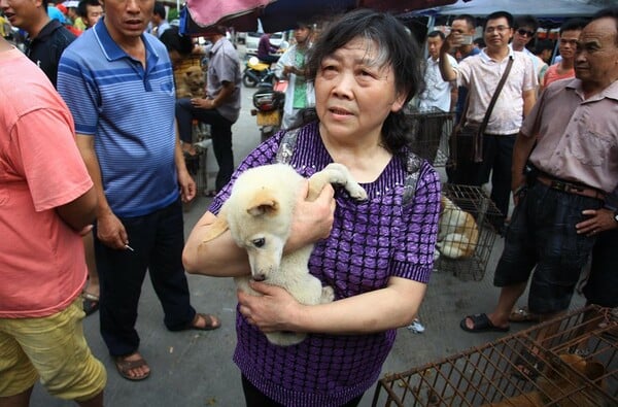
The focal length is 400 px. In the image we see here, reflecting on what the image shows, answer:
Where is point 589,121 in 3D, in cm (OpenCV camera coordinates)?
(179, -52, 253)

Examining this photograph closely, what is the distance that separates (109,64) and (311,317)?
5.65 ft

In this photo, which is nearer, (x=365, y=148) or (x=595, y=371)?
(x=365, y=148)

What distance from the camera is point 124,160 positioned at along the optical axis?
2.23m

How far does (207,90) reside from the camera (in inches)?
221

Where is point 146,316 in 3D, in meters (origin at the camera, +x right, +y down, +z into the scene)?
(-1.38, 0.96, 3.39)

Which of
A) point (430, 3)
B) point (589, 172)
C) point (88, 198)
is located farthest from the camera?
point (430, 3)

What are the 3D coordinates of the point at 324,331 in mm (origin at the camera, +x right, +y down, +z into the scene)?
(49, 391, 1220)

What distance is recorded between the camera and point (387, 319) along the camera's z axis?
124 cm

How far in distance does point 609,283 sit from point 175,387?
3.13 metres

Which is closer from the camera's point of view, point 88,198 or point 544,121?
point 88,198

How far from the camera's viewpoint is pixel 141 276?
2.57 meters

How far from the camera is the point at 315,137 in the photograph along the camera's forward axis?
139cm

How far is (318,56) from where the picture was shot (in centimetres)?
133

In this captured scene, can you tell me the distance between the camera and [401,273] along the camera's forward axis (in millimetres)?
1298

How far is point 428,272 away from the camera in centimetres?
132

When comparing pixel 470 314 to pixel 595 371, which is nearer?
pixel 595 371

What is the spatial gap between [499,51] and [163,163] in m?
4.19

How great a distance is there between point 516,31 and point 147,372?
270 inches

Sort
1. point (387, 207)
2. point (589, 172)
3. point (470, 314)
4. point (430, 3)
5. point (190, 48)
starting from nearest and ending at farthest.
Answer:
point (387, 207), point (589, 172), point (430, 3), point (470, 314), point (190, 48)

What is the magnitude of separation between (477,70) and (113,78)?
420 centimetres

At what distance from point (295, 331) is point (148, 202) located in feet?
5.09

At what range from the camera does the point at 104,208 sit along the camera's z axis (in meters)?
2.16
